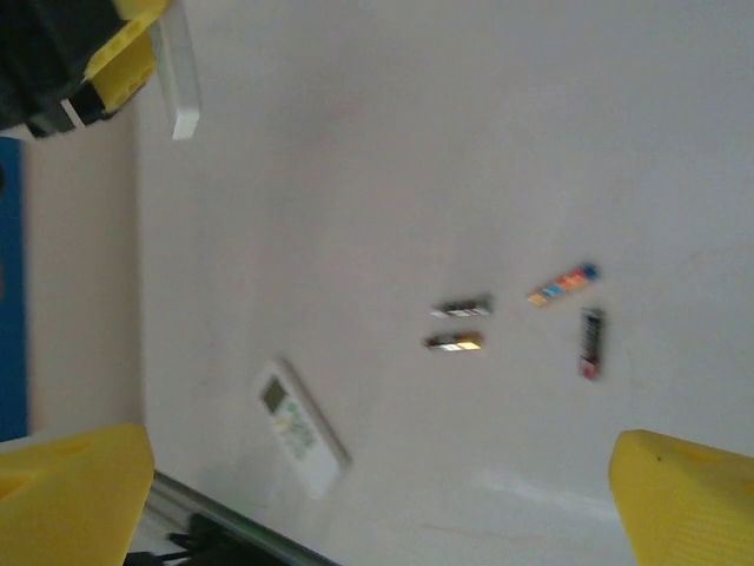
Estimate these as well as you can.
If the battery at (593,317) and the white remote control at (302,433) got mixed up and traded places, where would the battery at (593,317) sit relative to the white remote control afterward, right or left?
Left.
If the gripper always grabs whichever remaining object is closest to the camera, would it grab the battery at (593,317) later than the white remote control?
No.
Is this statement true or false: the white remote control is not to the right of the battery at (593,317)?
True.
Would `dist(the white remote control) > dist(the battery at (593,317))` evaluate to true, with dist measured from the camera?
Yes.
